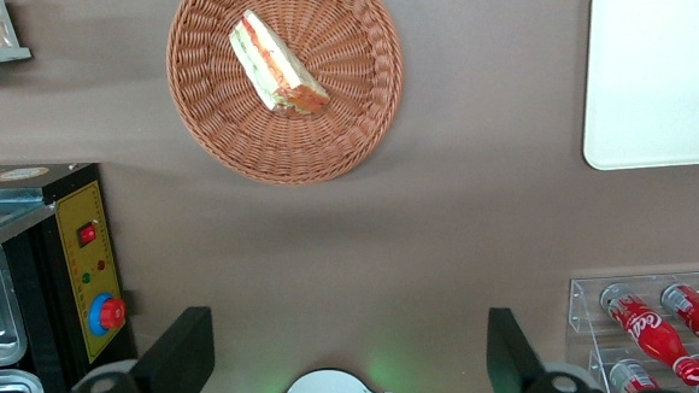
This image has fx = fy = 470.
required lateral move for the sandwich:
left
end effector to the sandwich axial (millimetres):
369
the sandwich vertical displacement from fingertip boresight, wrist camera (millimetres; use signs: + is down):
-80
